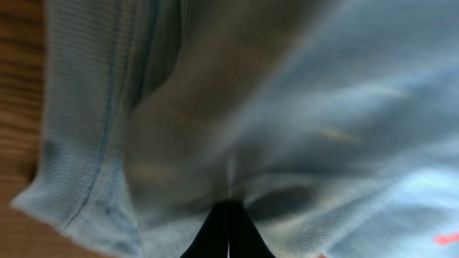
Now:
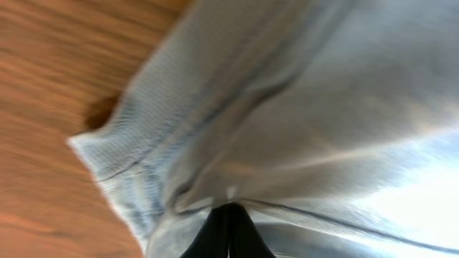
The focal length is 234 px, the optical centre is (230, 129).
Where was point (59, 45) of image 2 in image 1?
out of view
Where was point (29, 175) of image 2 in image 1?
out of view
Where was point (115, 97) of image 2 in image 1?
moved
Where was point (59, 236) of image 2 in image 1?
out of view
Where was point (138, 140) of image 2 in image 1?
moved
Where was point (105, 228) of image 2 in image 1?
out of view
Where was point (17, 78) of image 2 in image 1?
out of view
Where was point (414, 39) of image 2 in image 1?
out of view
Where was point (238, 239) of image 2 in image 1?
on the gripper
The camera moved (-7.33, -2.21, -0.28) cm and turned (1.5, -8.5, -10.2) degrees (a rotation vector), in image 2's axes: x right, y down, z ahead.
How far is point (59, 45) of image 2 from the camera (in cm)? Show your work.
Same point in image 1: out of view, so can't triangulate
Depth ~ 6.7 cm
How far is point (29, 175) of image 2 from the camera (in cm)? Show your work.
Same point in image 1: out of view, so can't triangulate
Depth ~ 10.8 cm
